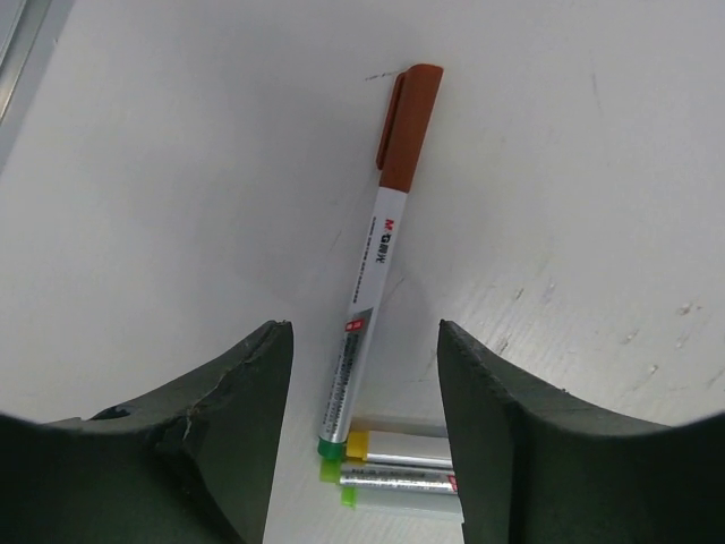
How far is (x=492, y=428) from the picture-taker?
0.084 meters

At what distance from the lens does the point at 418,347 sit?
165mm

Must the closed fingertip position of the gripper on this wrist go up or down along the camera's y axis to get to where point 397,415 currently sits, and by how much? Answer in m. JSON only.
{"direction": "down", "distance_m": 0.035}

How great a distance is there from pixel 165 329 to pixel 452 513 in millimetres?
126

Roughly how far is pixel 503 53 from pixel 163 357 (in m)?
0.164

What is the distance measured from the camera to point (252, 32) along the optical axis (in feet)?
0.495

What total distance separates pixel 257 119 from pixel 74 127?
0.065 meters

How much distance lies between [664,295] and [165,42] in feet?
0.656

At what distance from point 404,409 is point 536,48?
13.7 cm

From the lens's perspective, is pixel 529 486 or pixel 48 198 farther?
pixel 48 198

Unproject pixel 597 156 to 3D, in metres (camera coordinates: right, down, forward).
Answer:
(0.083, -0.042, 0.157)

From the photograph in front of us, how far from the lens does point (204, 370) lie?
98 mm

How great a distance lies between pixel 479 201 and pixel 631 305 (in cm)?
6.9

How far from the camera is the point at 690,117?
155mm

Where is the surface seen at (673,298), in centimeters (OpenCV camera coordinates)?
(11.5, 0.8, 16.3)

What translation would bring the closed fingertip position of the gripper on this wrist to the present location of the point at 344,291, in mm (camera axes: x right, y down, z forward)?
(-7, -12, 13)

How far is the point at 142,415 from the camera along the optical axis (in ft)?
0.231

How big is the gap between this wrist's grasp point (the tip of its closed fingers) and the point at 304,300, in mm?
27

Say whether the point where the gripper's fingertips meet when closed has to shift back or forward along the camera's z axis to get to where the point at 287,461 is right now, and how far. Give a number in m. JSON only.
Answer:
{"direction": "forward", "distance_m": 0.021}

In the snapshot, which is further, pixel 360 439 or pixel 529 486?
pixel 360 439

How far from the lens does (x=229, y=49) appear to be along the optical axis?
0.152 meters

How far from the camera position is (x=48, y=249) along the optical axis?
0.160 m

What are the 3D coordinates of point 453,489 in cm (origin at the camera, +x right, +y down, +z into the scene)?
(3.3, 7.8, 16.2)

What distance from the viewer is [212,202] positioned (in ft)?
0.519
